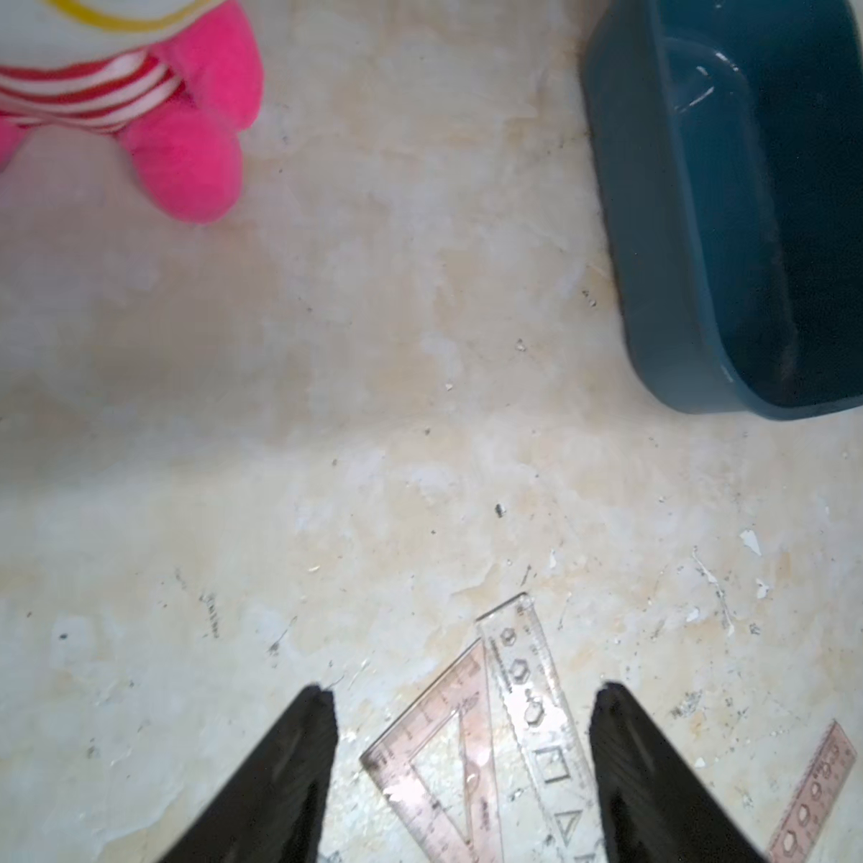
To aim the arm at the stencil ruler seen at (813, 801), jog it 8.6 inches right and 9.6 inches down.
Moving straight along its axis, the tool tip reaches the level of the stencil ruler seen at (813, 801) after 4.4 inches.
